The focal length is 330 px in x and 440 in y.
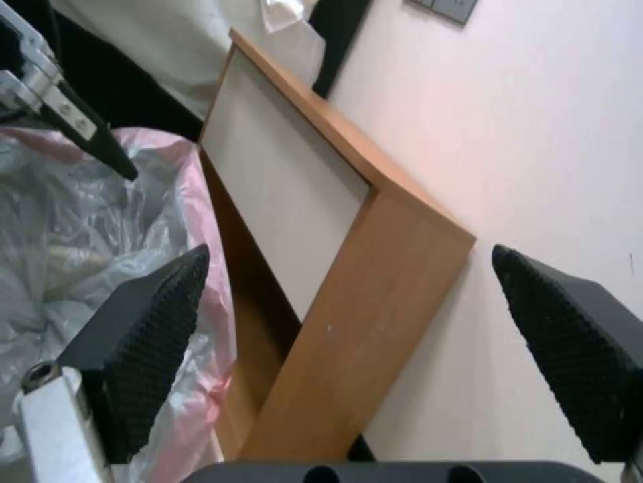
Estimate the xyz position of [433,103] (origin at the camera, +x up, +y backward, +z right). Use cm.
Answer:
(21.2, -66.1, 22.8)

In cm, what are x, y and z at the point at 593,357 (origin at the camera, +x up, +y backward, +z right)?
(-2.1, -7.6, 6.5)

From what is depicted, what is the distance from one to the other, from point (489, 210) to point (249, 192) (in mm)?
421

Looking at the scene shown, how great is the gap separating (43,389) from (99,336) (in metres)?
0.013

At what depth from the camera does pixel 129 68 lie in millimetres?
565

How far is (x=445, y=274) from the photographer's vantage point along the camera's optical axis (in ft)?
1.841

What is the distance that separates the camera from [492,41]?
592 millimetres

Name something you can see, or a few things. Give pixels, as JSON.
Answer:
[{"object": "bag", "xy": [73, 242]}]

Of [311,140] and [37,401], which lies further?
[311,140]

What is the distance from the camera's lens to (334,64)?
80.4cm

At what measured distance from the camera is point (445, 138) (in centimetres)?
63.9

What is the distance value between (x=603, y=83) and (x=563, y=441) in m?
0.414

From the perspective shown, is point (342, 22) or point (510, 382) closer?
point (510, 382)

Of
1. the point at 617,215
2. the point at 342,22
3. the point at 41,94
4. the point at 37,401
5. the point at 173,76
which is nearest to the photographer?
the point at 37,401

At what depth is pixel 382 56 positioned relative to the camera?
0.746 metres

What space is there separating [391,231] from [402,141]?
353 mm

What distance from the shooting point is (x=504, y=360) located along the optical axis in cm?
54.9

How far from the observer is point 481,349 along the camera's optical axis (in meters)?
0.572
